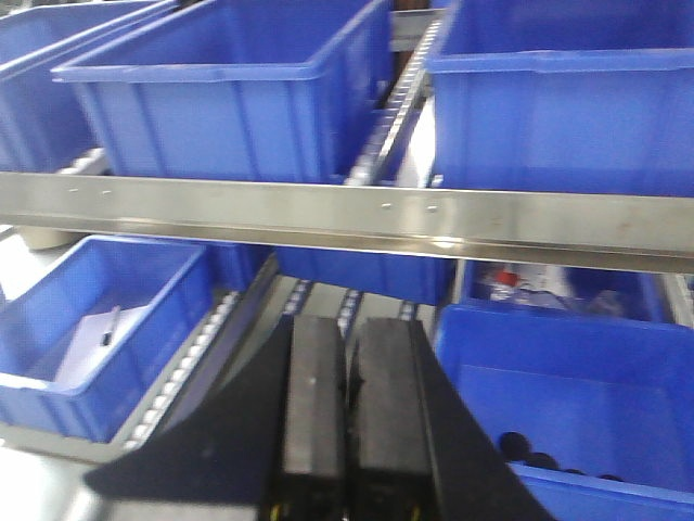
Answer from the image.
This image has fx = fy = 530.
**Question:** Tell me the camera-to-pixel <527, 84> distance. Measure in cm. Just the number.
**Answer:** 56.7

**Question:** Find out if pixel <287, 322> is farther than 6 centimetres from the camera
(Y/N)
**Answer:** Y

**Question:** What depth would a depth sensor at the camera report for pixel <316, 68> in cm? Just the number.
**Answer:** 64.5

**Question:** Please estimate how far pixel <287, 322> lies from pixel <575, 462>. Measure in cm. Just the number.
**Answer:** 97.6

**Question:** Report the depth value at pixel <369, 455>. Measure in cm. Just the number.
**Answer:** 7.6

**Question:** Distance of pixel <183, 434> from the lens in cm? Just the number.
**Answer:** 7.4

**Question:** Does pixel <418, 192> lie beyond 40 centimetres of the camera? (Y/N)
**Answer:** Y

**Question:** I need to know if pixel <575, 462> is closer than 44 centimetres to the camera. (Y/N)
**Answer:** N

